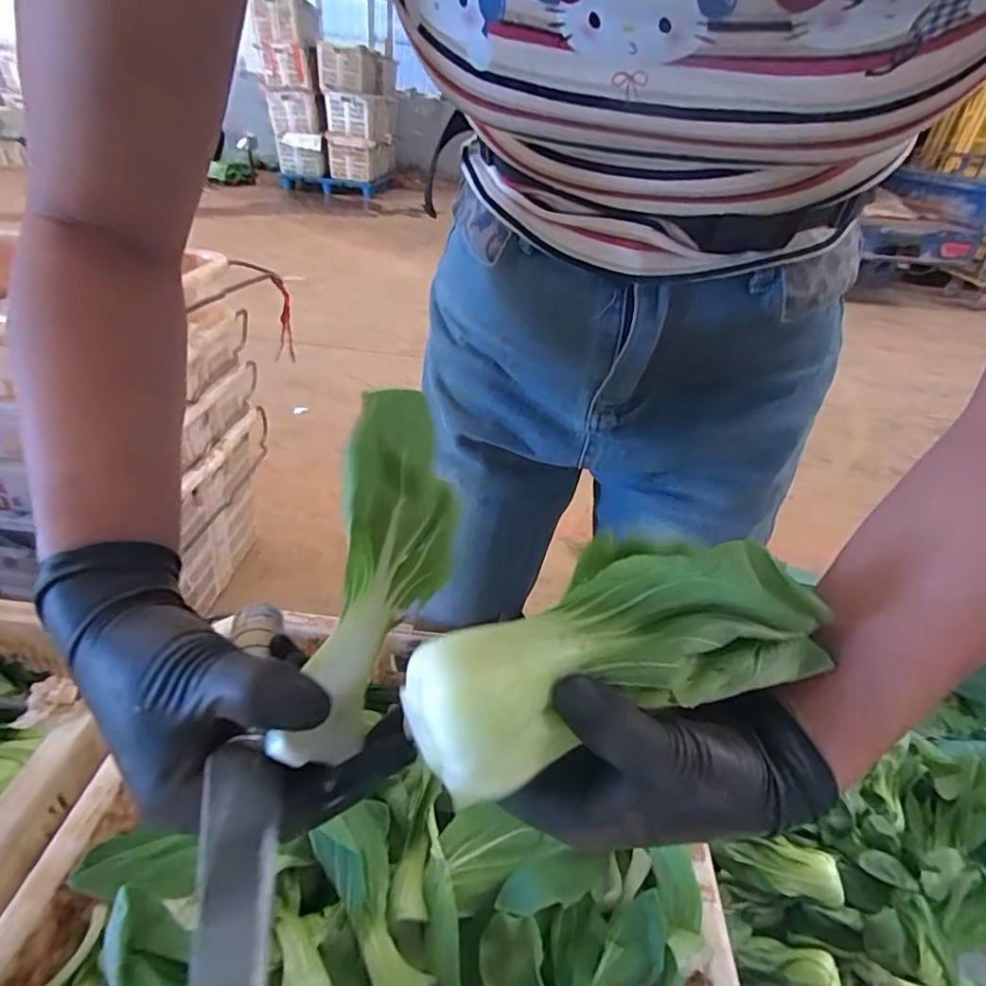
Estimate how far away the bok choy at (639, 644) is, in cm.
20.6
